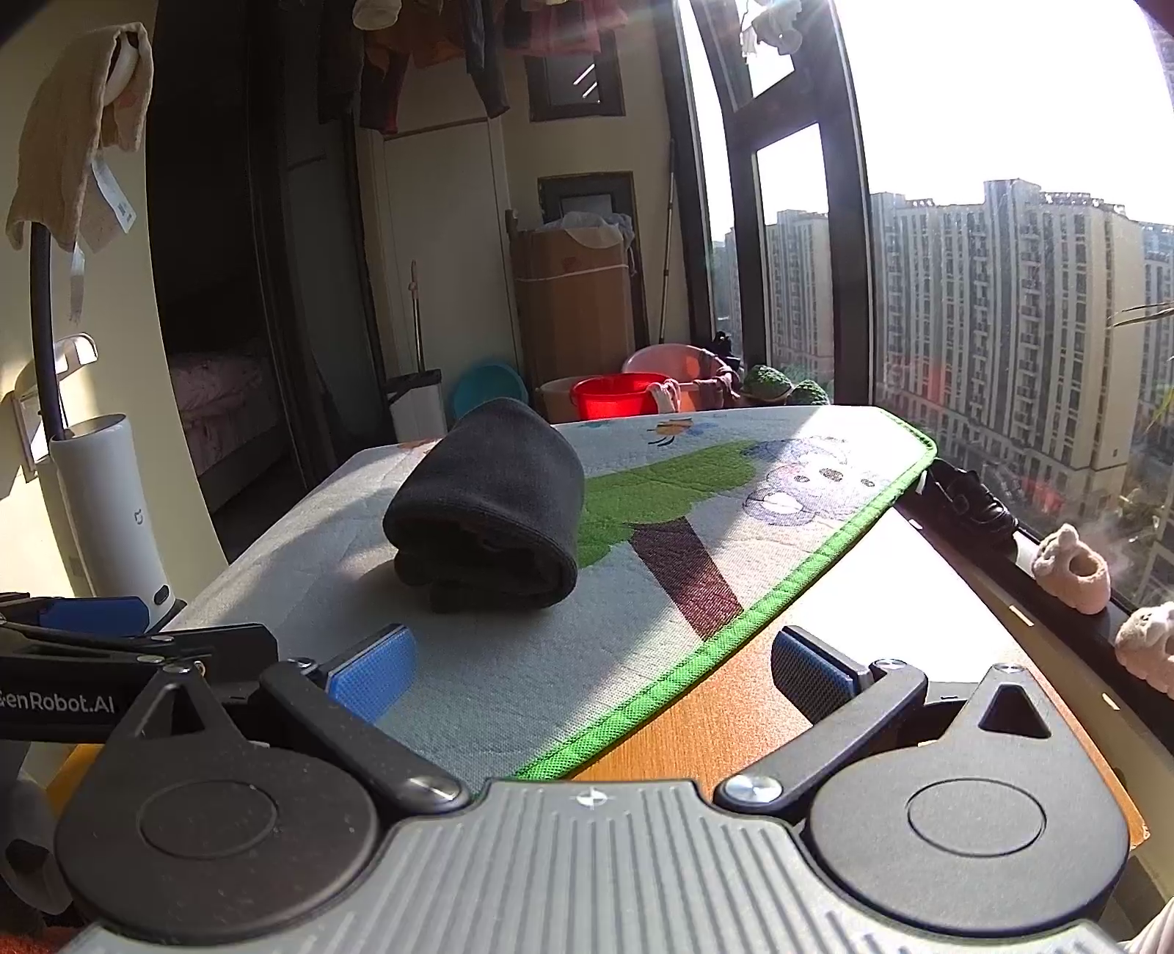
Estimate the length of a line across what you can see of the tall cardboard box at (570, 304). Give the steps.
True size ≈ 46.7 cm
Opposite edges: (518, 310), (630, 298)
Apparent size = sqrt((630 - 518)^2 + (310 - 298)^2) = 113 px
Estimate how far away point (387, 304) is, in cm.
224.5
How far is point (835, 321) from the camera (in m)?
1.194
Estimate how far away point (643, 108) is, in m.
2.055
